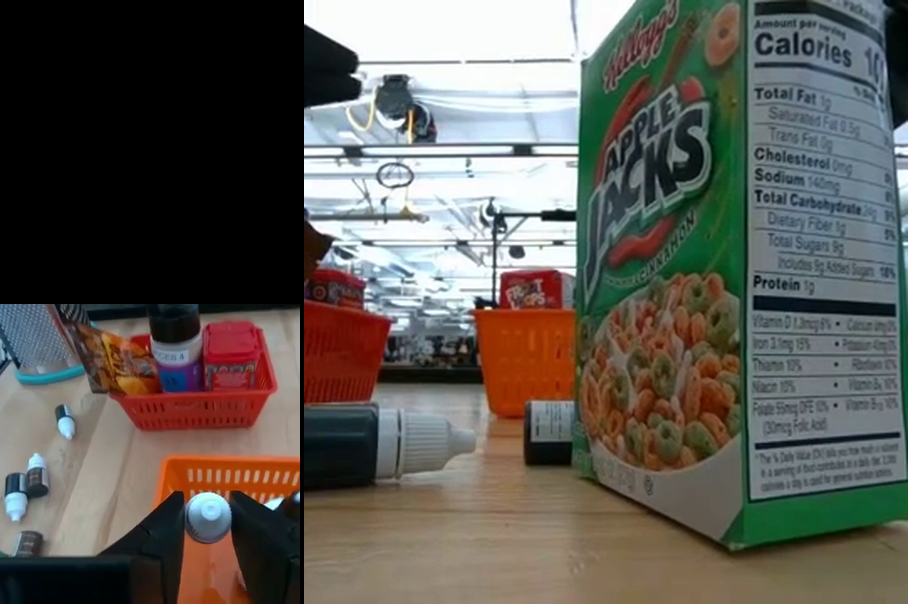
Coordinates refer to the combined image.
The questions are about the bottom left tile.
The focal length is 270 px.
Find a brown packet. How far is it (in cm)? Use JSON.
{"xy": [112, 361], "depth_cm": 25.3}
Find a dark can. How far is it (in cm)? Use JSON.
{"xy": [174, 338], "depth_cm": 22.7}
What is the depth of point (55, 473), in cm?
27.5
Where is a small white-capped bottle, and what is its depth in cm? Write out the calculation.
Pixel: (208, 516)
Opposite edges: (208, 492), (208, 543)
Span in the image = 543 - 492 = 51 px
Physical span: about 1.8 cm
Distance = focal length * physical span / span in the image = 270 * 1.8 / 51 = 9.5 cm
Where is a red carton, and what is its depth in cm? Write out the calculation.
Pixel: (233, 354)
Opposite edges: (203, 356), (260, 356)
Span in the image = 260 - 203 = 57 px
Physical span: about 4.8 cm
Distance = focal length * physical span / span in the image = 270 * 4.8 / 57 = 22.7 cm
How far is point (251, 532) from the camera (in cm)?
8.0
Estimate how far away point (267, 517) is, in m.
0.08
